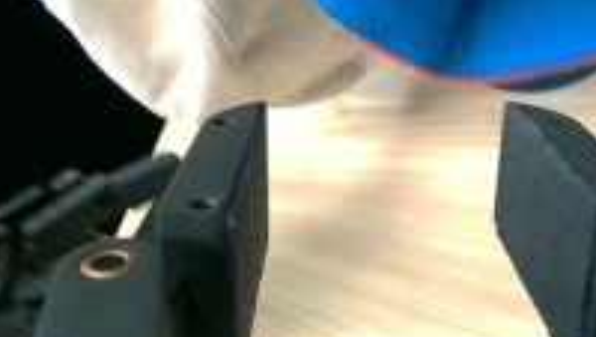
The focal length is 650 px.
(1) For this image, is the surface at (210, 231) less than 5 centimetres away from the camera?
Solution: no
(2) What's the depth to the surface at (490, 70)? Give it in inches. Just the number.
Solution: 6.7
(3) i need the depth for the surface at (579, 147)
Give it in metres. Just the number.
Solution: 0.085
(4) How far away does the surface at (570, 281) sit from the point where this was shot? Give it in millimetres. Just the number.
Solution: 82
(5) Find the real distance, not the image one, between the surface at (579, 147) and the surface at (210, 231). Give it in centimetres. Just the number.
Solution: 5.0
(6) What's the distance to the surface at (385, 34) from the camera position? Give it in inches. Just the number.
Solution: 6.7
